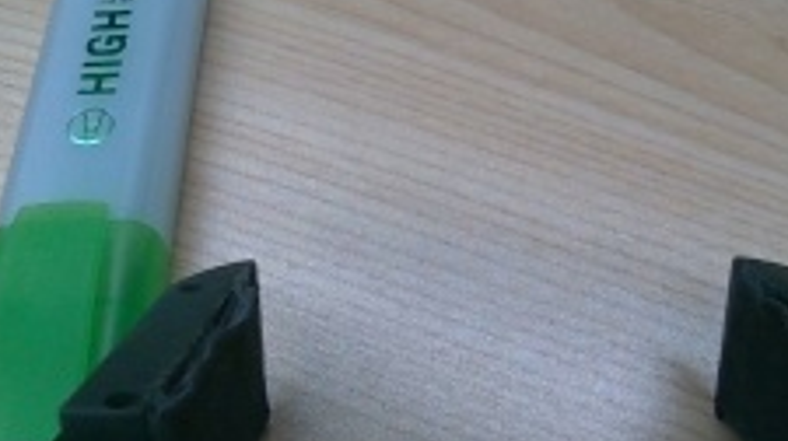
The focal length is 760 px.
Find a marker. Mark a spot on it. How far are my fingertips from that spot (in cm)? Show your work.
Where the fingertips would meet: at (489, 299), depth ≈ 11.2 cm
Marker: at (71, 281), depth ≈ 10.0 cm
Forward = object depth − fingertip depth = 10.0 − 11.2 = -1.2 cm
Right of the fingertips ≈ -5.6 cm
Down from the fingertips ≈ -0.3 cm
Distance = √(forward² + right² + down²) = √((-1.2)² + (-5.6)² + (-0.3)²) = 5.7 cm
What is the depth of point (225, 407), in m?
0.076
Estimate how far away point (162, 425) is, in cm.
6.2
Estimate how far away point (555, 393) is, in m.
0.108
